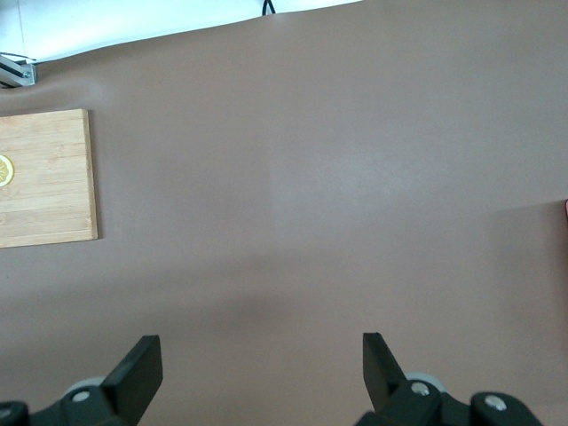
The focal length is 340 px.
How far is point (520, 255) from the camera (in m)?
0.580
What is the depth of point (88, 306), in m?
0.628
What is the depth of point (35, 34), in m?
0.638
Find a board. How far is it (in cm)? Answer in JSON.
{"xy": [48, 208], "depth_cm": 61.7}
